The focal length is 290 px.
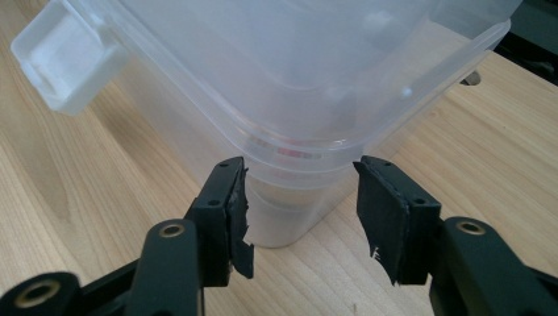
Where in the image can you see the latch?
(59, 59)

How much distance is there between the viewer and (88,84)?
0.149 m

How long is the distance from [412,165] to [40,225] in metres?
0.269

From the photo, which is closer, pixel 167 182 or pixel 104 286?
pixel 104 286

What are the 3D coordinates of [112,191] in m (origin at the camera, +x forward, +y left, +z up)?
(0.192, 0.112, -0.023)

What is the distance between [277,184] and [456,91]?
29.2 centimetres

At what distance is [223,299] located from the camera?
0.163 metres

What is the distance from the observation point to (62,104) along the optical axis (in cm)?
14.6

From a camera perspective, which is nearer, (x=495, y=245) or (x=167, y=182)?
(x=495, y=245)

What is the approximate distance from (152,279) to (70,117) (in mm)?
224

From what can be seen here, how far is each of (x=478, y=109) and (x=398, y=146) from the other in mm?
129

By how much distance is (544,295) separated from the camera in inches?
1.96

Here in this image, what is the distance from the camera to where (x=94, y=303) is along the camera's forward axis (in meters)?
0.062

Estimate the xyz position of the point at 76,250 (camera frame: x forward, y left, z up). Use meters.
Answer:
(0.168, 0.119, -0.055)

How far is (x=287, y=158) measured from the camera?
10.2cm

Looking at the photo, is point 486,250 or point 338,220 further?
point 338,220

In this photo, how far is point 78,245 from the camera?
0.556 ft

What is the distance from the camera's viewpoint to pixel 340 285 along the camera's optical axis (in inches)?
6.96
